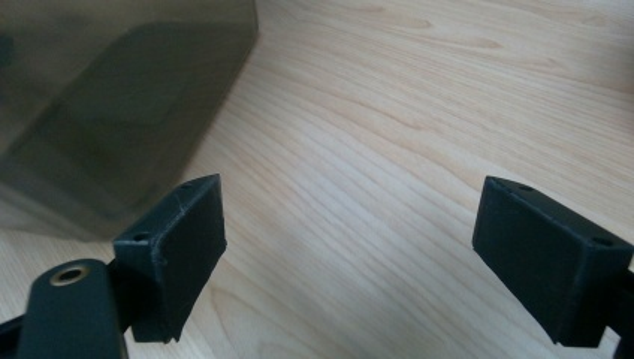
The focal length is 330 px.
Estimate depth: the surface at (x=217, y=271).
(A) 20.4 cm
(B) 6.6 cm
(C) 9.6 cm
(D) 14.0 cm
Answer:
(D)
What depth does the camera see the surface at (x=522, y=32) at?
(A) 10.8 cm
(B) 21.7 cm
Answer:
(B)
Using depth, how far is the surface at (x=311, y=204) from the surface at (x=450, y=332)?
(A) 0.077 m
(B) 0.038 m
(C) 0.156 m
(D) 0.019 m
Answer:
(A)
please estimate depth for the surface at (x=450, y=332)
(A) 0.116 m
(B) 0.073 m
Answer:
(A)
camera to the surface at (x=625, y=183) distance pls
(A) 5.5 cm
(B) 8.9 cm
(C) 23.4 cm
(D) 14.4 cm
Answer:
(D)
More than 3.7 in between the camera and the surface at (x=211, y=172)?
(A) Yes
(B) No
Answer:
(A)
